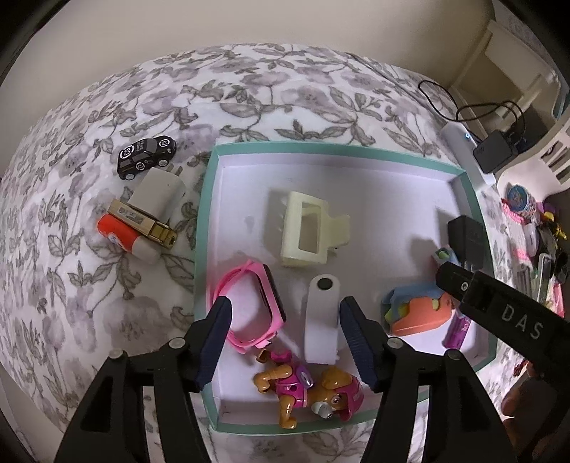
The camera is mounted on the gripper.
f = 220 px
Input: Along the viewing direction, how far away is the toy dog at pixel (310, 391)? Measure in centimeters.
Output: It's about 12.6 centimeters away.
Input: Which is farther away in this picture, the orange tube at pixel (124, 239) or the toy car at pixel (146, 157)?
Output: The toy car is further away.
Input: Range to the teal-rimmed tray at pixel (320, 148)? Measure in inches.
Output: 7.2 inches.
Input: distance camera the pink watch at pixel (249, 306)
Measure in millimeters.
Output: Estimated at 164 millimeters.
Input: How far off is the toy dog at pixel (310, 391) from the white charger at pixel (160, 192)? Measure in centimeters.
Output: ~19.4 centimeters
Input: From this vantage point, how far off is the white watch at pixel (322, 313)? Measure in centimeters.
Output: Its depth is about 12.3 centimeters.
